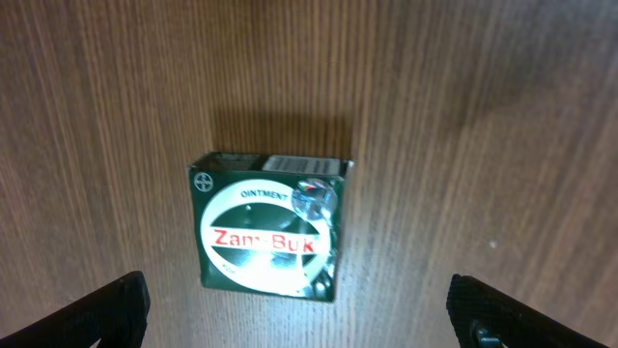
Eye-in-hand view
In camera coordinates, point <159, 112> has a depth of 6.0 in.
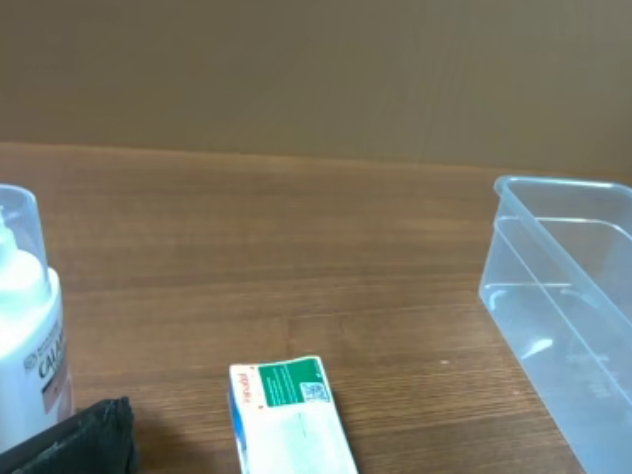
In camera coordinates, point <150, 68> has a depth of 21.9 in.
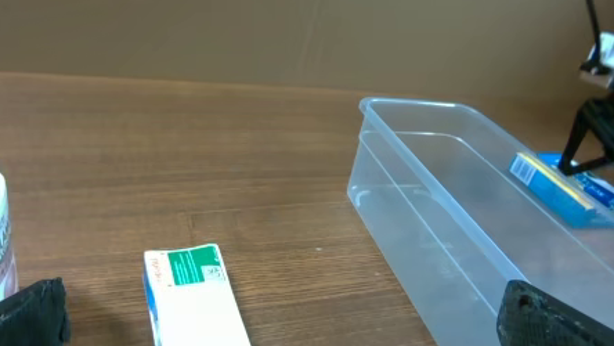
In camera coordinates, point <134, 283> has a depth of 12.1 in.
